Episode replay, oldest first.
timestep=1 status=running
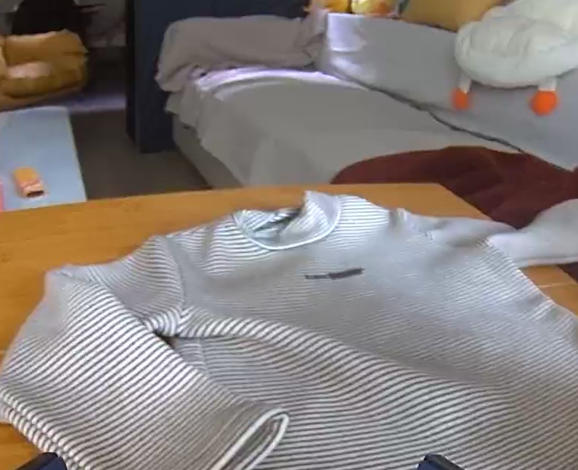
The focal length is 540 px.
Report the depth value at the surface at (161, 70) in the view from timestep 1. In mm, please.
2199 millimetres
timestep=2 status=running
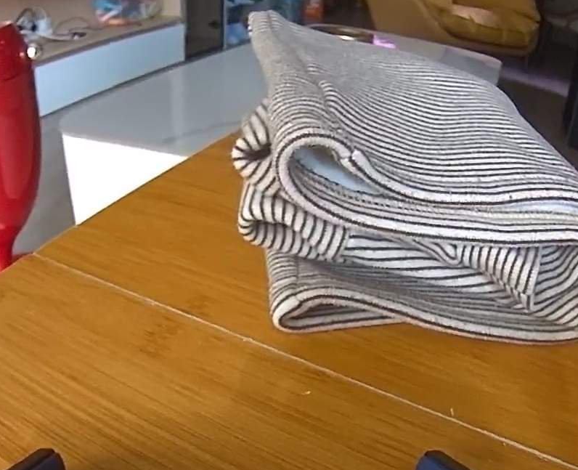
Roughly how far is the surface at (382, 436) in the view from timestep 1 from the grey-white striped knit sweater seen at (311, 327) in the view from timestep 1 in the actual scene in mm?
101 millimetres
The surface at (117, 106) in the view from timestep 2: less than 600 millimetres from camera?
no
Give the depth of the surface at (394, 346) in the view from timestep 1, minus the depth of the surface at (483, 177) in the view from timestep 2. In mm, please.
137 millimetres
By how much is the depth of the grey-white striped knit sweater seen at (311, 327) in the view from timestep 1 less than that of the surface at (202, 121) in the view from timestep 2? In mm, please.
399 millimetres
